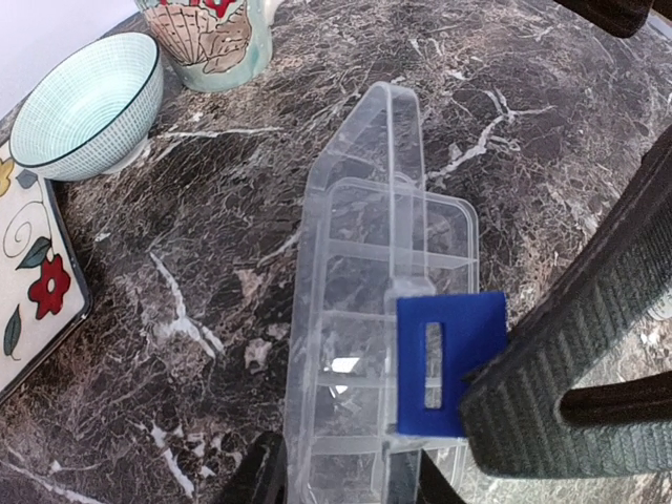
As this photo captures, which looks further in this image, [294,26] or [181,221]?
[294,26]

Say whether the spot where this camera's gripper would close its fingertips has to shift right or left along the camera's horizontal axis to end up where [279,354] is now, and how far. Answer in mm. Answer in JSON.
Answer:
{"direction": "left", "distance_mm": 24}

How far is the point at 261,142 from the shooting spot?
0.208 metres

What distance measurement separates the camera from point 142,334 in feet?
0.548

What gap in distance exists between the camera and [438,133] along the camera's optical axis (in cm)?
20.4

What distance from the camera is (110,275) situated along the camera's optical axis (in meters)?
0.180

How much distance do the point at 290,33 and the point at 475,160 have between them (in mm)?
178

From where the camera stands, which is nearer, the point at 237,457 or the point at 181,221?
the point at 237,457

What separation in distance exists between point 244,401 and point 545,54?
1.110 ft

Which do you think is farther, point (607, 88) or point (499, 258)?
point (607, 88)

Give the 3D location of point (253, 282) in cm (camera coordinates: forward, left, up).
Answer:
(17.5, 3.6, -1.5)

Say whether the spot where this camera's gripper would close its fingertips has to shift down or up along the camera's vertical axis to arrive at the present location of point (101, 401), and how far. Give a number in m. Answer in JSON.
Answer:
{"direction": "down", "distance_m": 0.024}

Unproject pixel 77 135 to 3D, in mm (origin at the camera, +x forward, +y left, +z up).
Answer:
(200, 174, 82)

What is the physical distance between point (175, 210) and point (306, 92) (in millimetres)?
113

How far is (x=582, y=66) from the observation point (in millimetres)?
232

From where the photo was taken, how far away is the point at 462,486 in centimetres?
13.2

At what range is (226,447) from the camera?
0.475ft

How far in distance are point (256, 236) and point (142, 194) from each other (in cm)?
8.3

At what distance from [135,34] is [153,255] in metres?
0.144

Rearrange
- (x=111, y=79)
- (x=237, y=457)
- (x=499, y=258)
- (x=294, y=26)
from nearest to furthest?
(x=237, y=457)
(x=499, y=258)
(x=111, y=79)
(x=294, y=26)

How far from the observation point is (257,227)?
18.6cm

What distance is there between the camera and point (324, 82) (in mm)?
225

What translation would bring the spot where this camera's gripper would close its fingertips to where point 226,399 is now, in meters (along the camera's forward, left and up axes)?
(0.061, 0.049, -0.014)

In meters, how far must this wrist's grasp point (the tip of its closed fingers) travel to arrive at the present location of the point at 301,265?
0.094

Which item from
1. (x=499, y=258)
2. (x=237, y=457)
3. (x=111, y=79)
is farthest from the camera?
(x=111, y=79)

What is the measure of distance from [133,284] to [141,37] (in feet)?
0.504

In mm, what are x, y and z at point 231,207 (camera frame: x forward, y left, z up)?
(192, 52, 25)
